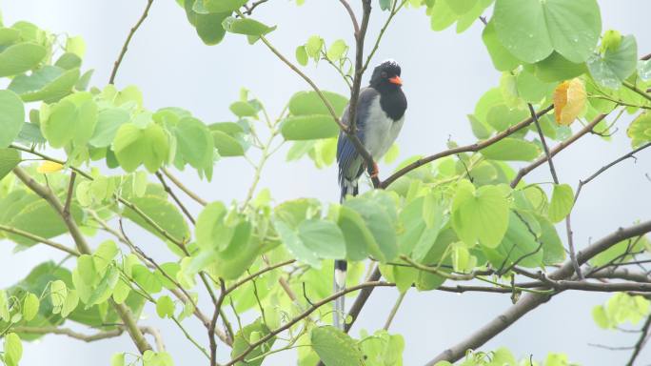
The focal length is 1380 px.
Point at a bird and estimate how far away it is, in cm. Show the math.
Position in the image: (375, 142)
Endpoints: (335, 325), (388, 60)
Apparent size = sqrt((388 - 335)^2 + (325 - 60)^2) = 270 px
Real size: about 44.0 cm
Depth = focal length * real size / apparent size = 1380 * 44.0 / 270 = 224.9 cm
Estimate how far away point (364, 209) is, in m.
1.118
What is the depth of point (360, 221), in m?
1.102
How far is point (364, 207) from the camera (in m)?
1.118
